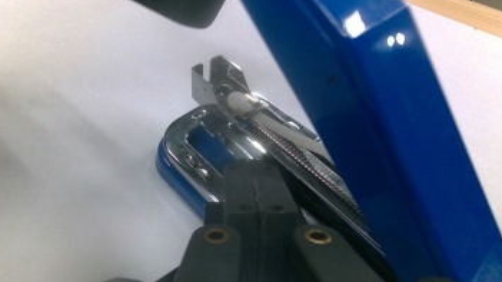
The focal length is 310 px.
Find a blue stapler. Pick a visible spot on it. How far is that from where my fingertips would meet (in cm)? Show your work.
Where the fingertips would meet: pixel (244, 185), depth: about 11.2 cm
Blue stapler: pixel (375, 125), depth: about 6.5 cm
Ahead = object depth - fingertip depth = 6.5 - 11.2 = -4.7 cm
Right of the fingertips: about 2.4 cm
Down from the fingertips: about -1.5 cm
Total distance = sqrt(ahead^2 + right^2 + down^2) = sqrt((-4.7)^2 + 2.4^2 + (-1.5)^2) = 5.5 cm
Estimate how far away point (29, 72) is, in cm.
17.2
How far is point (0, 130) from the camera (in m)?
0.146
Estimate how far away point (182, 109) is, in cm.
15.6
